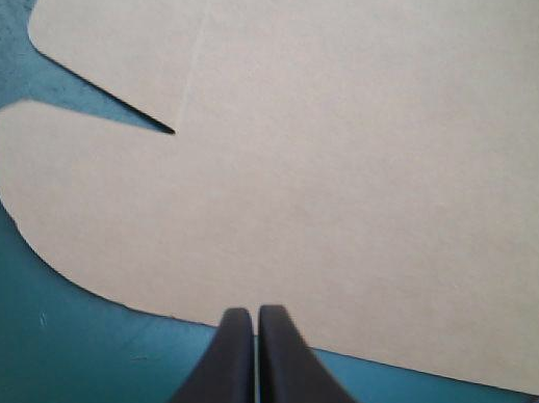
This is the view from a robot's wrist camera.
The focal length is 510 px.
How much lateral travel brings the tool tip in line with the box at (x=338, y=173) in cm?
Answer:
I'd say 5.3 centimeters right.
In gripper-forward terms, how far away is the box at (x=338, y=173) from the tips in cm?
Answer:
About 19.7 centimeters, forward only.
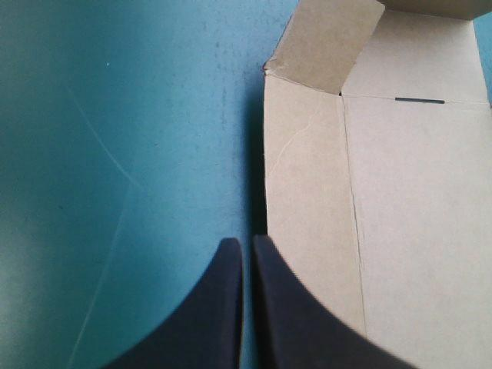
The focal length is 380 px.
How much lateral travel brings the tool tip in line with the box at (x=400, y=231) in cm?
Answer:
I'd say 14.7 centimeters right.
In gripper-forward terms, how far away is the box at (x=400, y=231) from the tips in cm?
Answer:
About 20.8 centimeters, forward only.
